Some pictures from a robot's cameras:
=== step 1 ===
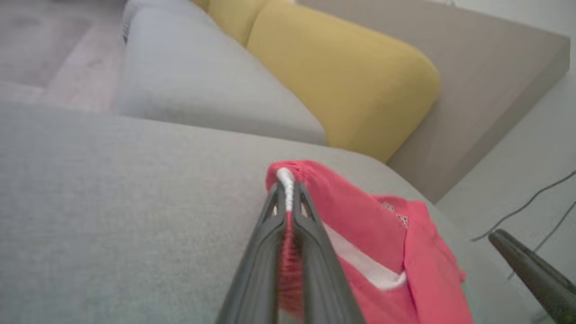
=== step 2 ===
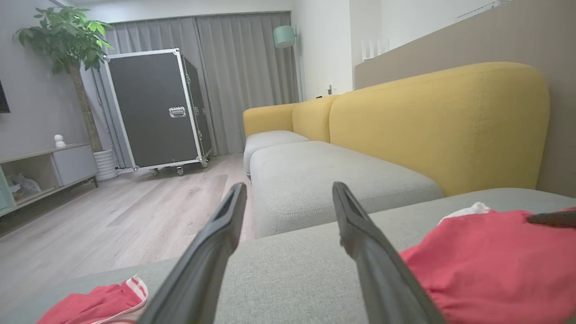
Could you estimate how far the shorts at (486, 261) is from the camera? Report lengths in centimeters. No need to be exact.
21 cm
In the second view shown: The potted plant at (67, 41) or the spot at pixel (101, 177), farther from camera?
The spot at pixel (101, 177)
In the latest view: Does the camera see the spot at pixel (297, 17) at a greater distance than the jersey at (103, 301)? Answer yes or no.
Yes
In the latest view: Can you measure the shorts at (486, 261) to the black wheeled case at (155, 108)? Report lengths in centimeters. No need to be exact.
265 cm
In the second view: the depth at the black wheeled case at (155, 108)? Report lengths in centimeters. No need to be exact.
222 cm
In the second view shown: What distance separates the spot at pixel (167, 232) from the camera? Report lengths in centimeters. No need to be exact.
123 cm
